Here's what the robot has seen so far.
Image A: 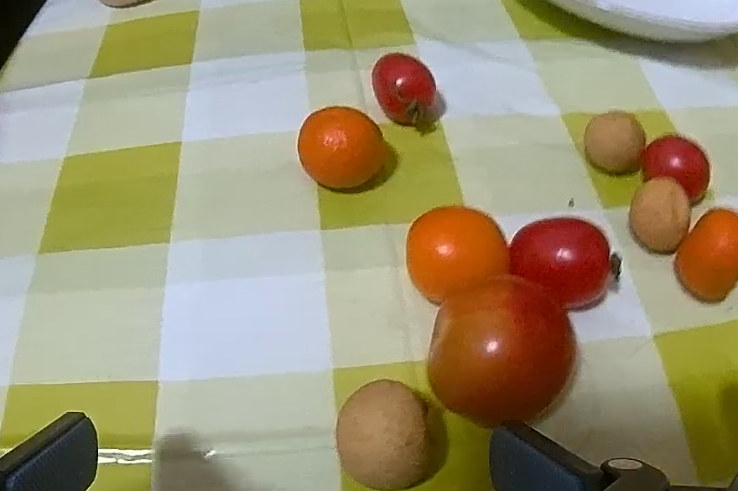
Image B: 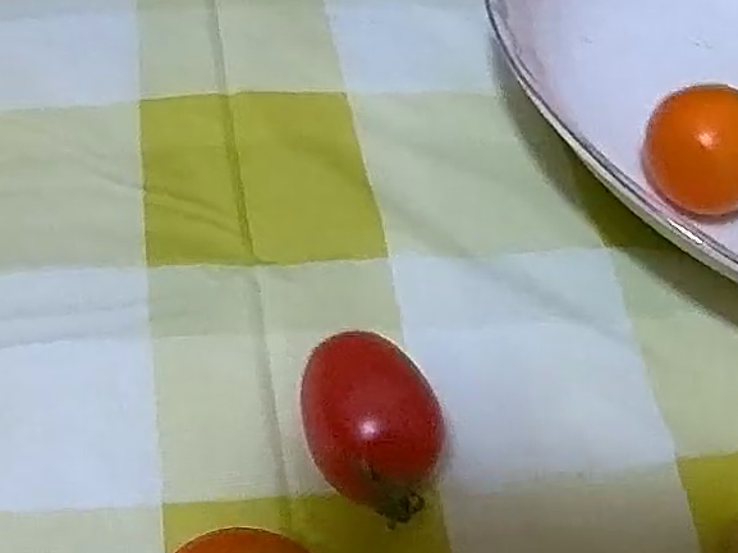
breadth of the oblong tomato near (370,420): 0.030m.
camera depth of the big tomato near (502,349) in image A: 0.158m.
